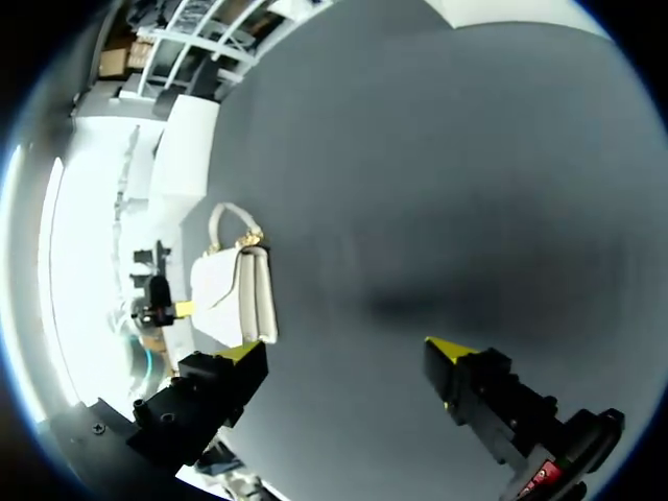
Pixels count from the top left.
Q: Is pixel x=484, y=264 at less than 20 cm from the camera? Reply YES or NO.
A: YES.
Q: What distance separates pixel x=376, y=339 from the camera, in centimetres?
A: It's 19.1 cm away.
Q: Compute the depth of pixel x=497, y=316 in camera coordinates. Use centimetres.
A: Looks like 13.0 cm.
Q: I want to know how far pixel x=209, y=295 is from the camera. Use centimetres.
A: Estimated at 29.0 cm.
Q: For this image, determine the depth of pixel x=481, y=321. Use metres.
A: Estimated at 0.137 m.
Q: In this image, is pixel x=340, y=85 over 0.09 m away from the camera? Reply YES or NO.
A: YES.
